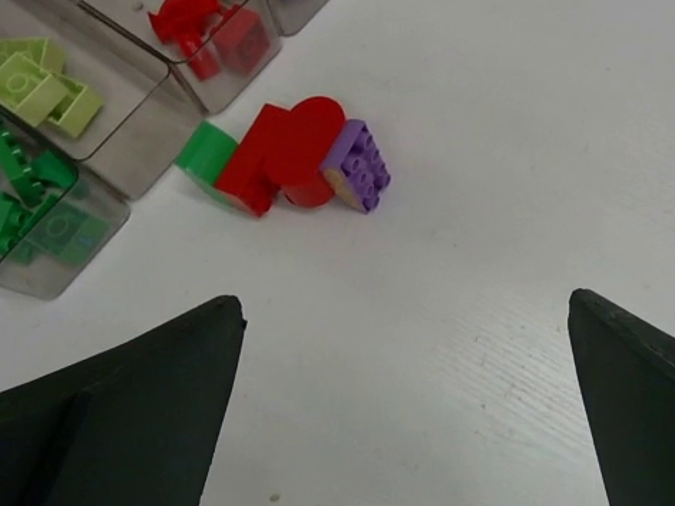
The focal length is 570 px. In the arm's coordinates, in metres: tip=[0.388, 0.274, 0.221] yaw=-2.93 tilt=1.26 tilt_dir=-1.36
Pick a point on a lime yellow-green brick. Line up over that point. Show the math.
Lime yellow-green brick: at (22, 85)
Where the gripper would land: (419, 392)
Error right in the image ≈ -0.245 m
Error up in the image ≈ 0.180 m
Image right, in the arm's axes = (cos(yaw), sin(yaw)) = (cos(-2.93), sin(-2.93)) = (-0.978, -0.210)
Image up, in the arm's axes = (-sin(yaw), cos(yaw)) = (0.210, -0.978)
Move = error right × image right + error up × image up = -0.245 × (-0.978, -0.210) + 0.180 × (0.210, -0.978) = (0.277, -0.125) m
Target = tip + move = (0.388, 0.274) + (0.277, -0.125) = (0.665, 0.149) m
Distance to move = √(0.277² + (-0.125)²) = 0.304 m
Lined up to begin with (within 0.02 m)? 0.304 ≥ 0.02, so no
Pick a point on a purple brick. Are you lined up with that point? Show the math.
Purple brick: at (356, 171)
Where the gripper would land: (419, 392)
Error right in the image ≈ -0.033 m
Error up in the image ≈ 0.113 m
Image right, in the arm's axes = (cos(yaw), sin(yaw)) = (cos(-2.93), sin(-2.93)) = (-0.978, -0.210)
Image up, in the arm's axes = (-sin(yaw), cos(yaw)) = (0.210, -0.978)
Move = error right × image right + error up × image up = -0.033 × (-0.978, -0.210) + 0.113 × (0.210, -0.978) = (0.056, -0.104) m
Target = tip + move = (0.388, 0.274) + (0.056, -0.104) = (0.444, 0.170) m
Distance to move = √(0.056² + (-0.104)²) = 0.118 m
Lined up (within 0.02 m)? 0.118 ≥ 0.02, so no
